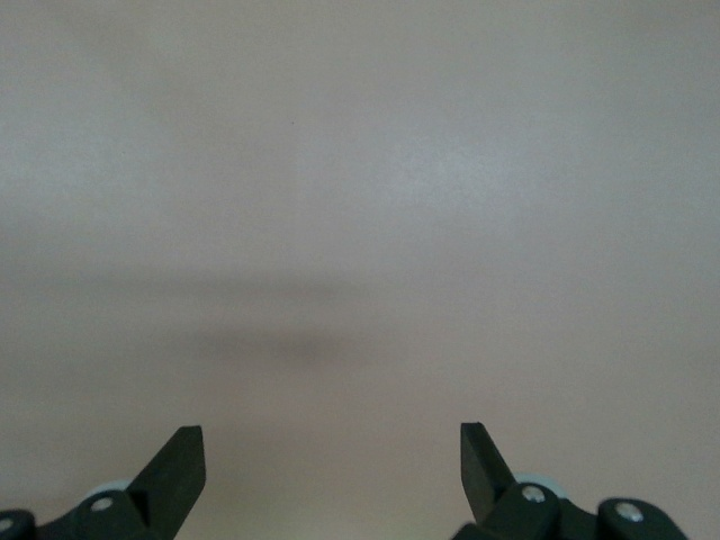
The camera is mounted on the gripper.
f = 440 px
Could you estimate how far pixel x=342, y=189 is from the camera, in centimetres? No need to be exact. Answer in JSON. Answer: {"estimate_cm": 61}
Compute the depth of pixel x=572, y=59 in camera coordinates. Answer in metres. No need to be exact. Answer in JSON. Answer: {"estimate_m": 0.57}
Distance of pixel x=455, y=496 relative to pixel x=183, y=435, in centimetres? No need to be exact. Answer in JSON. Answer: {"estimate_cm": 62}
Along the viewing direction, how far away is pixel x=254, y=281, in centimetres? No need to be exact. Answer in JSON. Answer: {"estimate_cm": 63}
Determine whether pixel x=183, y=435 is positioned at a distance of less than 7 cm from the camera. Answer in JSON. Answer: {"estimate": false}
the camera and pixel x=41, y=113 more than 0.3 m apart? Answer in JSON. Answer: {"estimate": true}
